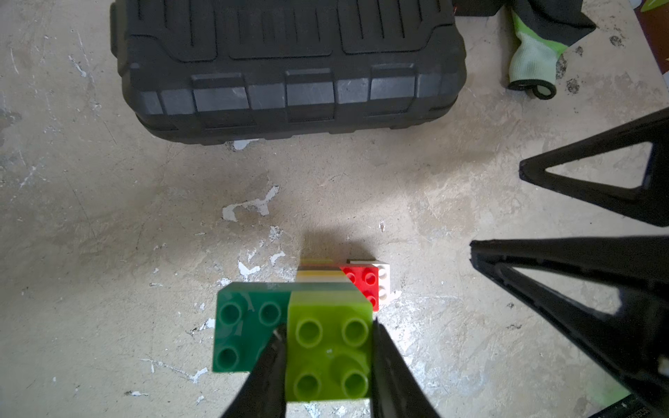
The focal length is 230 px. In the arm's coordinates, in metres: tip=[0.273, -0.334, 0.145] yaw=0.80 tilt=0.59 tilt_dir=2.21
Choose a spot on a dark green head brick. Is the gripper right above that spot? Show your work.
Dark green head brick: pixel (246, 325)
Where the gripper would land: (332, 337)
Offset right in the image ≈ -0.036 m
Offset up in the image ≈ 0.003 m
Image right, in the arm's axes = (cos(yaw), sin(yaw)) = (cos(0.80), sin(0.80)) = (0.697, 0.717)
Image up, in the arm's axes = (-sin(yaw), cos(yaw)) = (-0.717, 0.697)
Move = offset right × image right + offset up × image up = -0.036 × (0.697, 0.717) + 0.003 × (-0.717, 0.697) = (-0.027, -0.024) m
Target = tip + move = (0.273, -0.334) + (-0.027, -0.024) = (0.246, -0.358) m
Distance to move = √((-0.027)² + (-0.024)²) = 0.036 m
Lined up (within 0.02 m)? 0.036 ≥ 0.02, so no
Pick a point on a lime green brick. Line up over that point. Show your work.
Lime green brick: pixel (329, 354)
Where the gripper would land: (332, 337)
Offset right in the image ≈ -0.003 m
Offset up in the image ≈ 0.000 m
Image right, in the arm's axes = (cos(yaw), sin(yaw)) = (cos(0.80), sin(0.80)) = (0.697, 0.717)
Image up, in the arm's axes = (-sin(yaw), cos(yaw)) = (-0.717, 0.697)
Move = offset right × image right + offset up × image up = -0.003 × (0.697, 0.717) + 0.000 × (-0.717, 0.697) = (-0.002, -0.002) m
Target = tip + move = (0.273, -0.334) + (-0.002, -0.002) = (0.271, -0.336) m
Distance to move = √((-0.002)² + (-0.002)²) = 0.003 m
Lined up already (within 0.02 m)? 0.003 < 0.02, so yes
